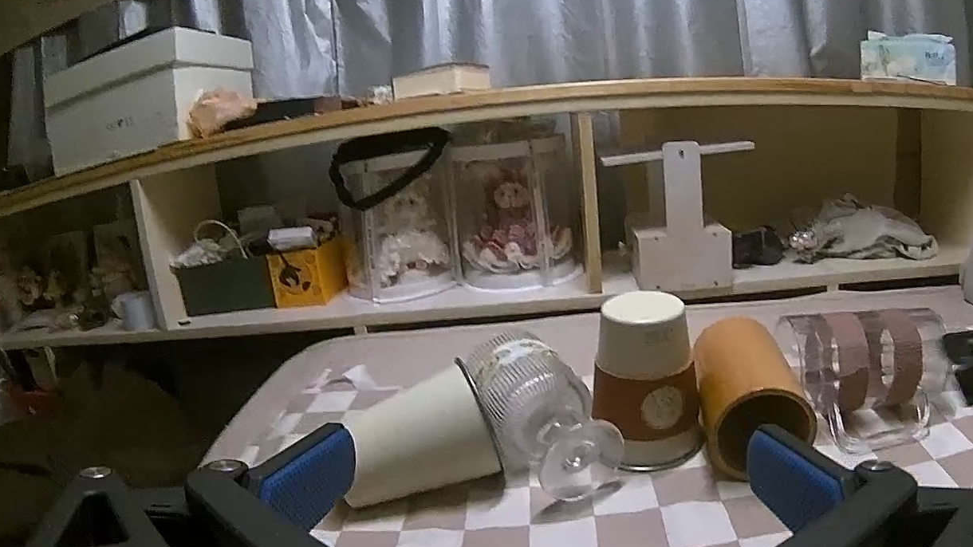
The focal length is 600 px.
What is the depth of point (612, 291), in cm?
81.0
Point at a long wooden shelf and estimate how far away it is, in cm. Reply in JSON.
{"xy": [625, 187], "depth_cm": 92.7}
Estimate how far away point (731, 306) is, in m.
0.768
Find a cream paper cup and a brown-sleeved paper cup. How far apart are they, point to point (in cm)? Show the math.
Cream paper cup: at (418, 446), depth: about 35.2 cm
Brown-sleeved paper cup: at (645, 375), depth: about 37.2 cm
Difference across the image: about 14.8 cm
Depth difference = 37.2 - 35.2 = 2.0 cm
Straight-line distance = sqrt(difference across the image^2 + depth difference^2) = sqrt(14.8^2 + 2.0^2) = 14.9 cm
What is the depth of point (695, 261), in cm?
78.4
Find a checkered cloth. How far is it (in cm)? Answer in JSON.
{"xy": [601, 538], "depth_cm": 32.5}
